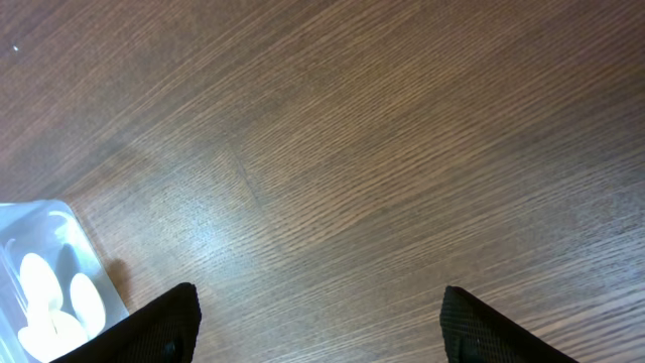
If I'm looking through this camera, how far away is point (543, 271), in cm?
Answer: ~21cm
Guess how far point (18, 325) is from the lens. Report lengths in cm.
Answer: ~32cm
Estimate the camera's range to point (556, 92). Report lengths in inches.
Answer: ~8in
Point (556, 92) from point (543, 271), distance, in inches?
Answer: ~5in
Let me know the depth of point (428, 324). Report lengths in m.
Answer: ~0.23m
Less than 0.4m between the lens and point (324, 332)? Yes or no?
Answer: yes
